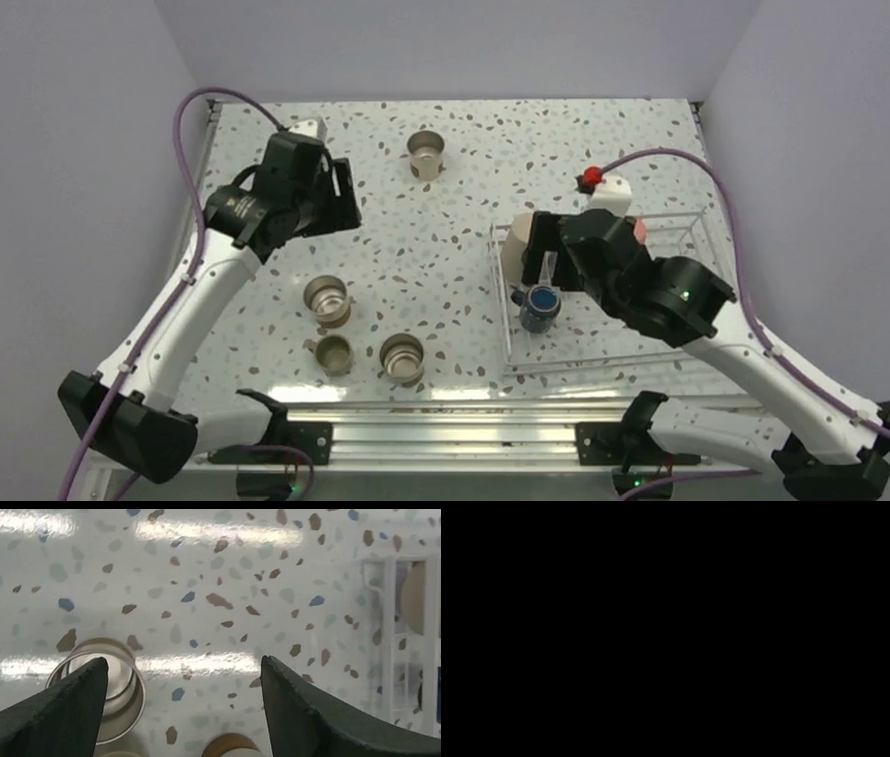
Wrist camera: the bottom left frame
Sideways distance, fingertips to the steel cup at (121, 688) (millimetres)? left by 76 mm
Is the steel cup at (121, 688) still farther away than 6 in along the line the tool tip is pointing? no
